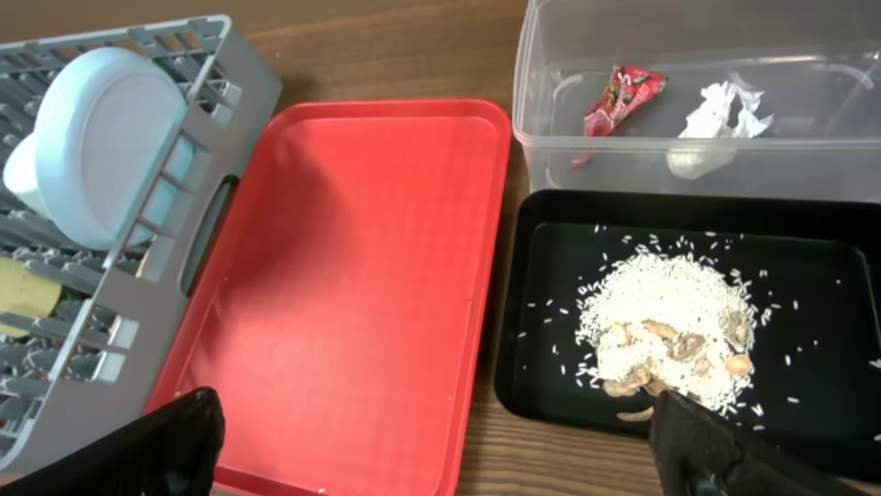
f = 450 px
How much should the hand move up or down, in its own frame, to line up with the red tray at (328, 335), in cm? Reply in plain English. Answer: Shift 17.3 cm down.
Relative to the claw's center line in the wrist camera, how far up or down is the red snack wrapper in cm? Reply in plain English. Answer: Around 3.3 cm up, I think.
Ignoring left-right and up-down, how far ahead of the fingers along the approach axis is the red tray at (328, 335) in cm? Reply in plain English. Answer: Close to 26.7 cm.
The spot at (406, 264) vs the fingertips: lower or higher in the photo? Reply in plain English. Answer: In the photo, the spot at (406, 264) appears higher than the fingertips.
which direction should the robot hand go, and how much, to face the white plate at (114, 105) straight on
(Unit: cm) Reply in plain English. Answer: About 26.5 cm left and 2.6 cm up.
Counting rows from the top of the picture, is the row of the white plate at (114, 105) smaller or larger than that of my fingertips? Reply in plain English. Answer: The row number is smaller for the white plate at (114, 105).
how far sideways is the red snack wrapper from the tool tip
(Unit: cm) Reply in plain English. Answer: 19.0 cm right, more or less.
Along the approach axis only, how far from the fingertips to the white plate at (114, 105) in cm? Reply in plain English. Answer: Roughly 30.4 cm ahead of the tips.
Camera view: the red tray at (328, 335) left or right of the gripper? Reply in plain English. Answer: Left, as far as I can tell.
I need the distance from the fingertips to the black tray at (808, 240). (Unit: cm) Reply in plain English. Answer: That's about 38.7 cm.
